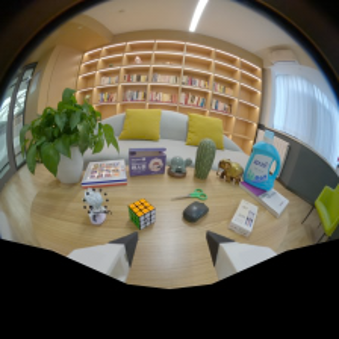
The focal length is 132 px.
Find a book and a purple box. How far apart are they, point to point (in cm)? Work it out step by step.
Book: pixel (105, 173), depth ≈ 50.6 cm
Purple box: pixel (147, 162), depth ≈ 55.3 cm
Gap across the image ≈ 18.0 cm
Depth gap = 55.3 − 50.6 = 4.7 cm
Straight-line distance = √(gap across the image² + depth gap²) = √(18.0² + 4.7²) = 18.6 cm
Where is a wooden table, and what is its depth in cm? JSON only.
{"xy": [167, 260], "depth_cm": 24.6}
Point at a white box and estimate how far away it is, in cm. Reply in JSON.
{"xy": [244, 217], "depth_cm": 35.0}
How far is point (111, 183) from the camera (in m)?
0.465
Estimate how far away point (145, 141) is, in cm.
125.4
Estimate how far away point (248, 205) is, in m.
0.405
